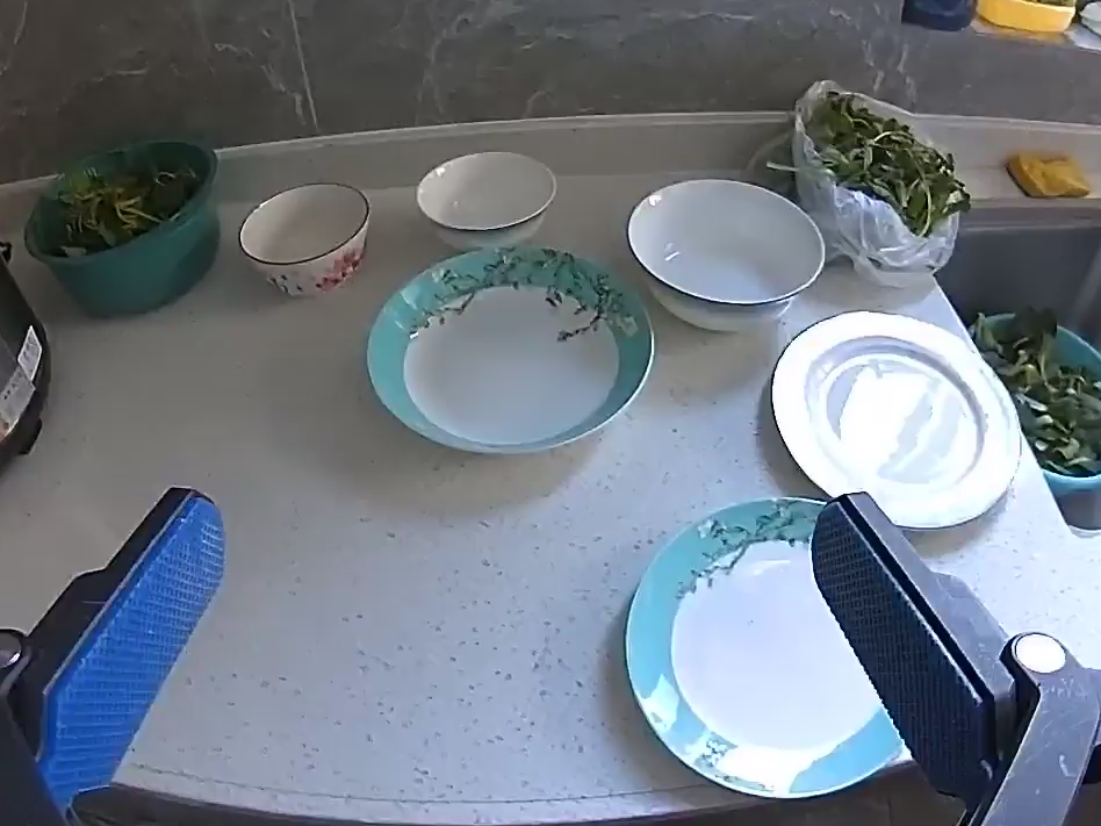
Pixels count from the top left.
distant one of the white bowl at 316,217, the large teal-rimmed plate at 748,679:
The white bowl.
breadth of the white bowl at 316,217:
12.3 centimetres.
